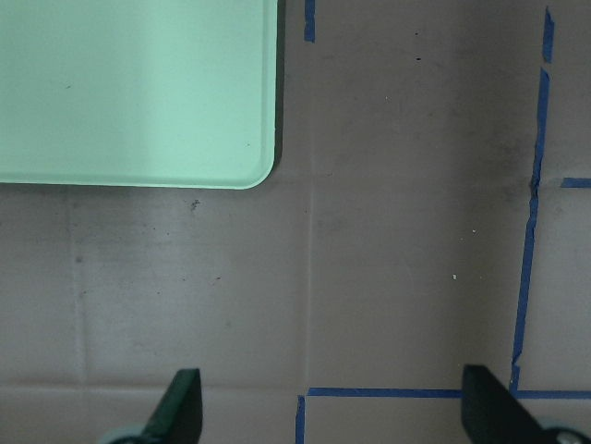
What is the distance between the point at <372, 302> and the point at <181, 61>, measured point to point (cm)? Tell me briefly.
Roughly 31.3 cm.
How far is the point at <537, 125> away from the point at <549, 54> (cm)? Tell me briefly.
approx 6.9 cm
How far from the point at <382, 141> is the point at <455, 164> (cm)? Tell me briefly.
They're about 7.8 cm apart.
